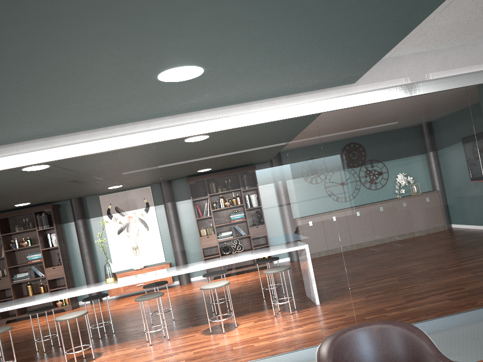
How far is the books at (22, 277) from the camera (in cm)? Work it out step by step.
Opposite edges: (12, 277), (30, 275)
Actual size ≈ 32.9 cm
Size in the image = √((30 - 12)² + (277 - 275)²) = 18 px
Focal length ≈ 470 px
Depth = focal length · actual size / size in the image = 470 · 32.9 / 18 = 859.1 cm
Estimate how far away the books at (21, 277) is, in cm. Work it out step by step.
Opposite edges: (12, 278), (30, 275)
Actual size ≈ 33.1 cm
Size in the image = √((30 - 12)² + (278 - 275)²) = 18 px
Depth = focal length · actual size / size in the image = 470 · 33.1 / 18 = 864.3 cm
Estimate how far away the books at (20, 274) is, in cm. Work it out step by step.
Opposite edges: (13, 276), (29, 272)
Actual size ≈ 29.6 cm
Size in the image = √((29 - 13)² + (276 - 272)²) = 16 px
Depth = focal length · actual size / size in the image = 470 · 29.6 / 16 = 869.5 cm
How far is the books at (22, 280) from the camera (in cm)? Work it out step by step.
Opposite edges: (13, 281), (30, 278)
Actual size ≈ 33.1 cm
Size in the image = √((30 - 13)² + (281 - 278)²) = 17 px
Depth = focal length · actual size / size in the image = 470 · 33.1 / 17 = 915.1 cm
